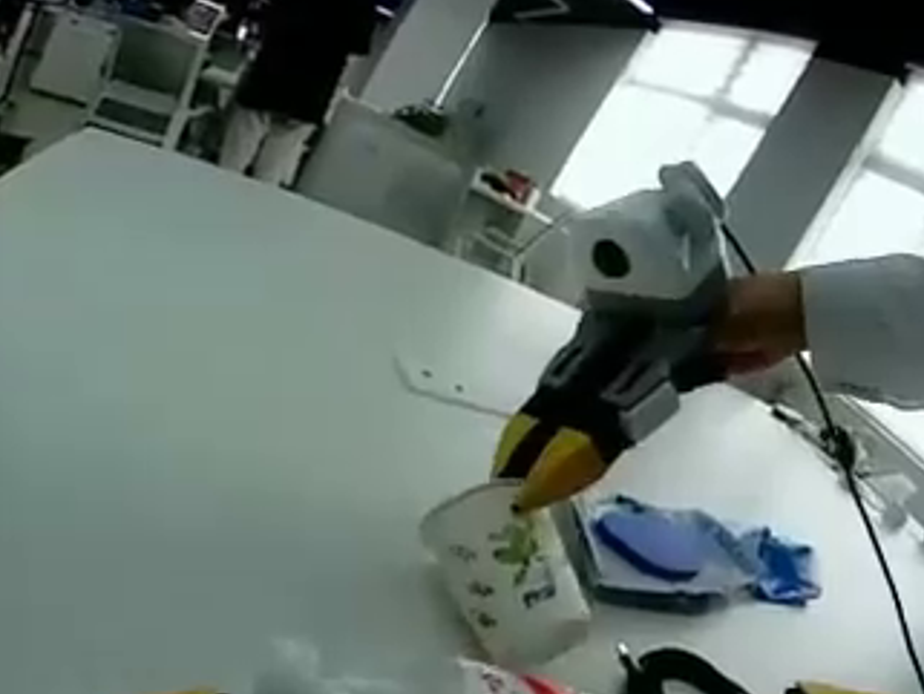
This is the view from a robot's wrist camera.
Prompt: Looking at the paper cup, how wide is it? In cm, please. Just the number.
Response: 5.9

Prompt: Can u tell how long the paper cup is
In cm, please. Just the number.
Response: 9.0

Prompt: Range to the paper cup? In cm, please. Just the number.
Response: 28.0

